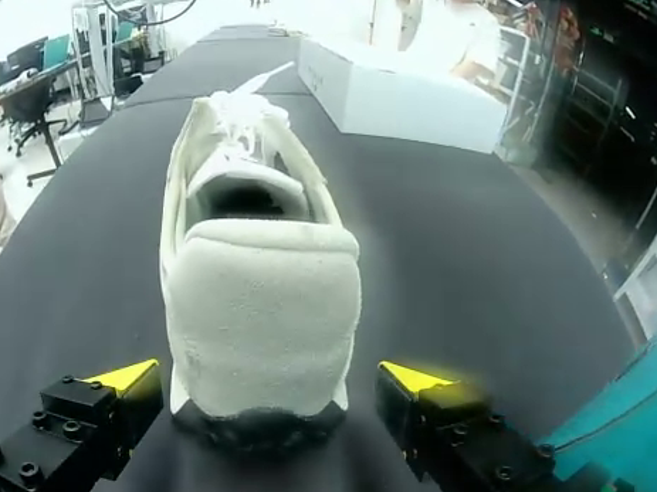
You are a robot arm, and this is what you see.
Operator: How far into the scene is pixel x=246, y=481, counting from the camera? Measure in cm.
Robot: 10.8cm
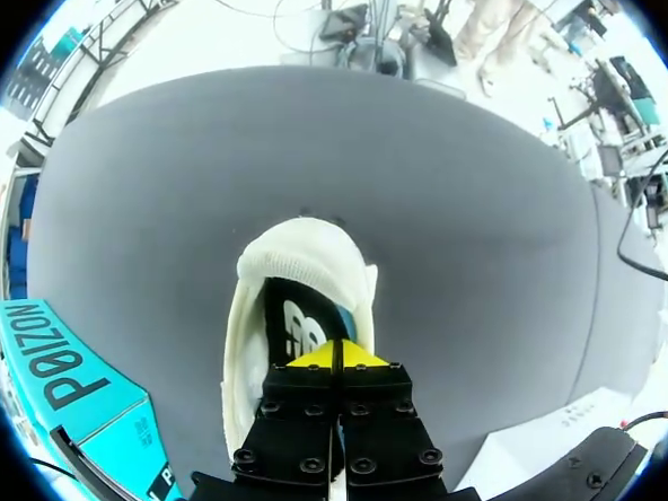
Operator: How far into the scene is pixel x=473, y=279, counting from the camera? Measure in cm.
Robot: 19.2cm
